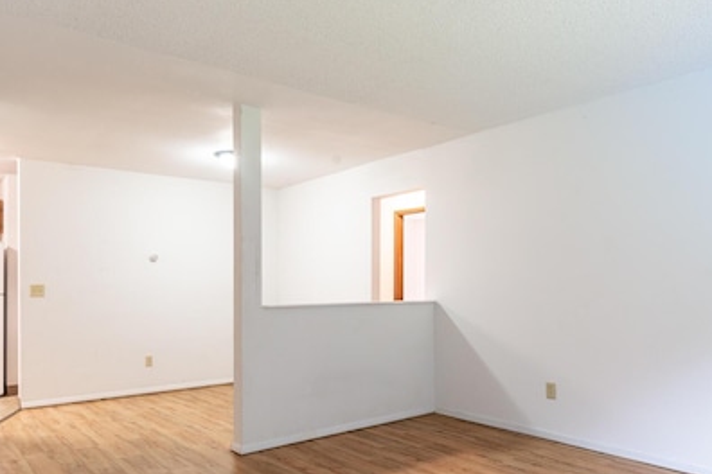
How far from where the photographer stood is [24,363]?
17.2ft

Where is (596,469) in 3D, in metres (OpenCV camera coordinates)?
(1.46, 1.41, 3.27)

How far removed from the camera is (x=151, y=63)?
325 cm

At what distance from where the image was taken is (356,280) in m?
6.09

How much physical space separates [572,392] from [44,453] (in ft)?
11.9

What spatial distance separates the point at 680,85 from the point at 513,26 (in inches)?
54.0

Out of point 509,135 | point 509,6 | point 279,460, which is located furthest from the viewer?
point 509,135

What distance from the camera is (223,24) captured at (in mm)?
2759

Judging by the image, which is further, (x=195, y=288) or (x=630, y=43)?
(x=195, y=288)

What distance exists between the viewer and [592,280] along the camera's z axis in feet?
12.4

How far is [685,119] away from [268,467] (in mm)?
3269

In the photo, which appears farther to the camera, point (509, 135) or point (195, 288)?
point (195, 288)

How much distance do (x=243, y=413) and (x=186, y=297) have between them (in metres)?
2.86

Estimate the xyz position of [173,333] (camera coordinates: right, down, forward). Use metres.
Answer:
(-1.98, 1.06, 6.15)

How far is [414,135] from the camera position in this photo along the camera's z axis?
4783mm

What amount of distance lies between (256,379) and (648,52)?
3057 mm

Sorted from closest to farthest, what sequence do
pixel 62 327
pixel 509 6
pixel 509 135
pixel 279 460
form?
pixel 509 6 → pixel 279 460 → pixel 509 135 → pixel 62 327

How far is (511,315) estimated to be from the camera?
4278 mm

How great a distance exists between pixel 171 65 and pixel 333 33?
3.33ft

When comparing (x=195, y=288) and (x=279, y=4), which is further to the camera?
(x=195, y=288)

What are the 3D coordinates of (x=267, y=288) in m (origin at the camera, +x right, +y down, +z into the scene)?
(-1.13, 0.67, 7.25)

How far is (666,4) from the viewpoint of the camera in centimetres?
253

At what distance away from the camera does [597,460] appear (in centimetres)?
345
